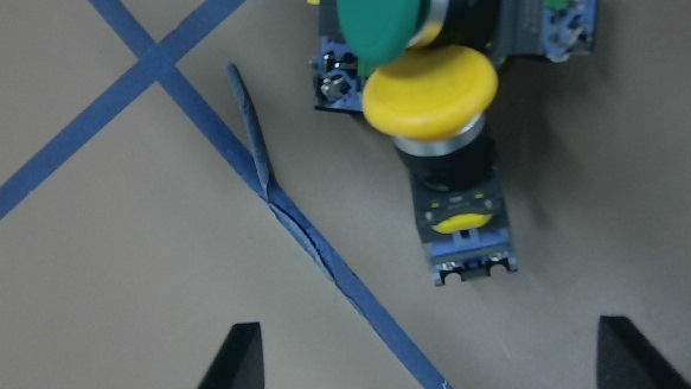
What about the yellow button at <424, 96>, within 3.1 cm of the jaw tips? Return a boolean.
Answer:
False
